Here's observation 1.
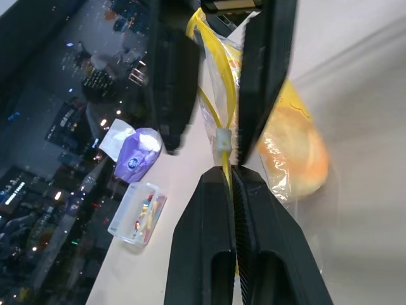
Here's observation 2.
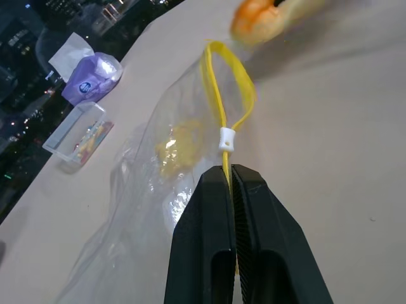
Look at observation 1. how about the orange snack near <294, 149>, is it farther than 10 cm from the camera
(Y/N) Y
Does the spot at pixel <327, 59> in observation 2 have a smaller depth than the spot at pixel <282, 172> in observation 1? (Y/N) N
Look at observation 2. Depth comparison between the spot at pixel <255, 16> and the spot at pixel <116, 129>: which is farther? the spot at pixel <116, 129>
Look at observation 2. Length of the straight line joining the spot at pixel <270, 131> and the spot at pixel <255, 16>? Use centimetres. approximately 9.1 cm
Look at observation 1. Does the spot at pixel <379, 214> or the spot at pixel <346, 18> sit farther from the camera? the spot at pixel <346, 18>
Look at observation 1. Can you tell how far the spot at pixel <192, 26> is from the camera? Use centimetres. approximately 11.4 cm
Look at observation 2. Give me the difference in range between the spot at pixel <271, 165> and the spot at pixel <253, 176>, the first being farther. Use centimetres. approximately 8.3 cm
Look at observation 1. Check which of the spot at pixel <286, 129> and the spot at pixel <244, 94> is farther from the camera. the spot at pixel <286, 129>
